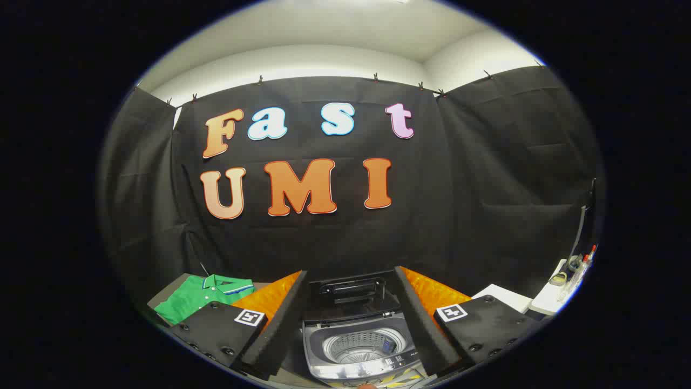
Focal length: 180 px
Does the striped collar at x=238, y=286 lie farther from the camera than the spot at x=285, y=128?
no

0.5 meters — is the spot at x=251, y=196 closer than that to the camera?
no

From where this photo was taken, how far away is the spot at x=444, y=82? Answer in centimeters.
109.2 centimeters

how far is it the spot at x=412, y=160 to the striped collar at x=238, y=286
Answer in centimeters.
114.6 centimeters

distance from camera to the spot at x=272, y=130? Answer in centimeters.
87.4 centimeters

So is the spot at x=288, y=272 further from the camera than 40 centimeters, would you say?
yes

